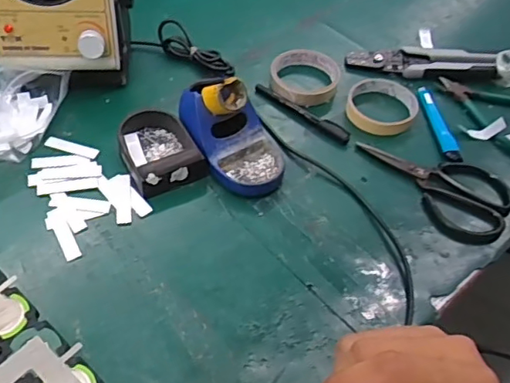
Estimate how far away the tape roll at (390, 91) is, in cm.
67.5
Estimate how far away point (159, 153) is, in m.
0.595
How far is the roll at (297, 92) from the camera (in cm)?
69.8
